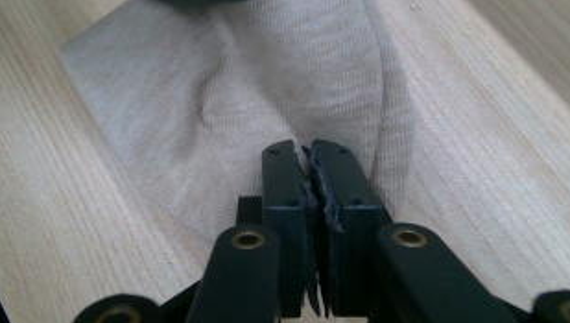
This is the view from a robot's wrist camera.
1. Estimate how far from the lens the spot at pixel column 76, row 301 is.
Maybe 11.5 cm.
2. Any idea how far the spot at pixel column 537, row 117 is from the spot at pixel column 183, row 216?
Around 11.3 cm, point to point.
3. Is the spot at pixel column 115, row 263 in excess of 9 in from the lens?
No.
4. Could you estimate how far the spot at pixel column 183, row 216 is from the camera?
Somewhere near 11.8 cm.
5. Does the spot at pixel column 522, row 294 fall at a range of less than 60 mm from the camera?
No.
